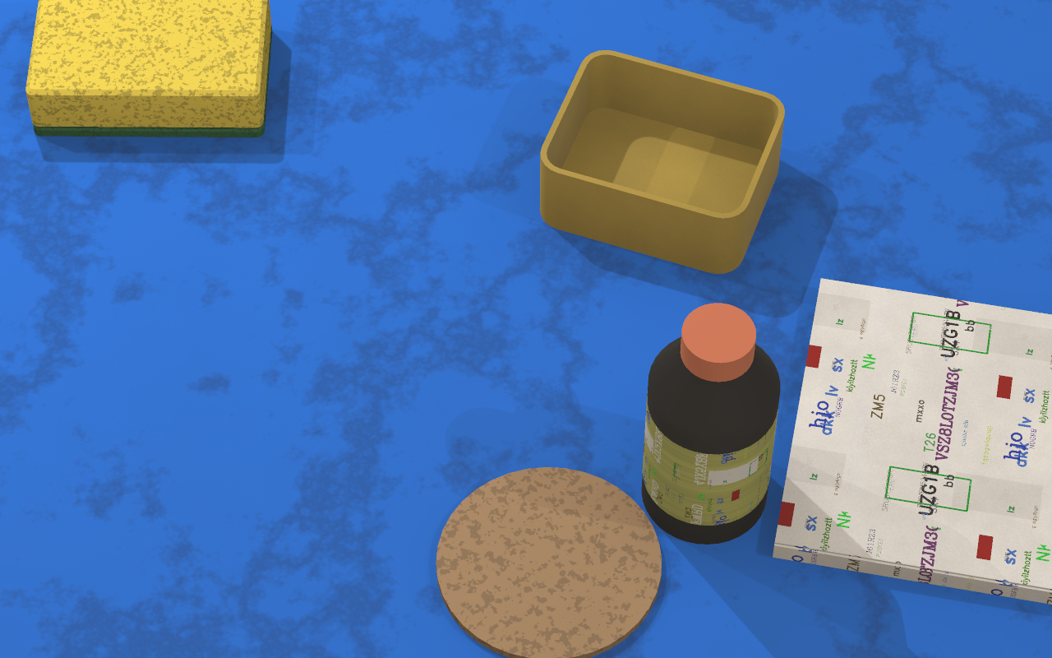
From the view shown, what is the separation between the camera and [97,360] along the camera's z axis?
4.241 feet

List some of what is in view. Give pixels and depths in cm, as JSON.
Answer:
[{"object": "sponge", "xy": [149, 68], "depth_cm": 135.4}, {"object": "tray", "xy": [661, 161], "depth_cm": 135.9}]

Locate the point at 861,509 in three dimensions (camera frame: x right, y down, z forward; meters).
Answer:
(0.144, 0.077, 1.234)

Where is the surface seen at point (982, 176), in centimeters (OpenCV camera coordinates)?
(21.5, -7.2, 135.8)

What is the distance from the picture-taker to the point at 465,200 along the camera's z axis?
1.348m

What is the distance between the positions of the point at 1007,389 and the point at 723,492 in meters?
0.152

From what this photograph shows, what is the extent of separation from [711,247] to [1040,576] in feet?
0.707

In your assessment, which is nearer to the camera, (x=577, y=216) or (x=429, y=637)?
(x=429, y=637)

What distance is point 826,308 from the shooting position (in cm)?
129.8

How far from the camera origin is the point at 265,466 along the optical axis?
1259mm

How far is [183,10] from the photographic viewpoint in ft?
4.514

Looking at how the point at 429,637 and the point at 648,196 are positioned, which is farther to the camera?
the point at 648,196

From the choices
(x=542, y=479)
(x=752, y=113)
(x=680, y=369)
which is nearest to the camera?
(x=680, y=369)

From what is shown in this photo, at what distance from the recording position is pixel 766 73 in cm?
139.6

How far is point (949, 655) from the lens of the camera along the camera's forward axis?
120.3cm

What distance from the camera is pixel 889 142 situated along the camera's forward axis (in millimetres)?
1370

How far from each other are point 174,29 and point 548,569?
0.335 m

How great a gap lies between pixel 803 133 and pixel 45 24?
14.34 inches
